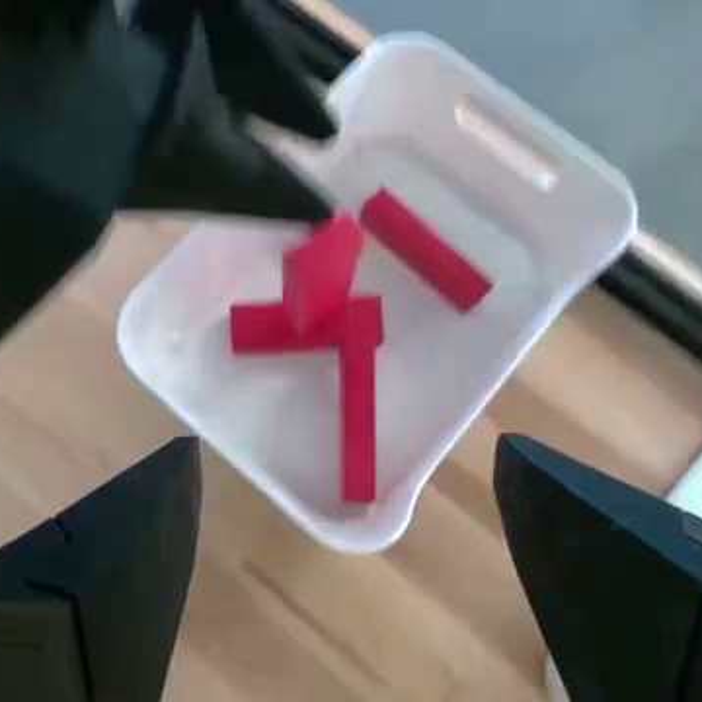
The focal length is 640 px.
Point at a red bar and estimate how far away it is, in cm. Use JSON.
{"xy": [406, 234], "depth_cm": 32.5}
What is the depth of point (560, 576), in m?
0.085
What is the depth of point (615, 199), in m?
0.270
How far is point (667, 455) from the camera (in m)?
0.326
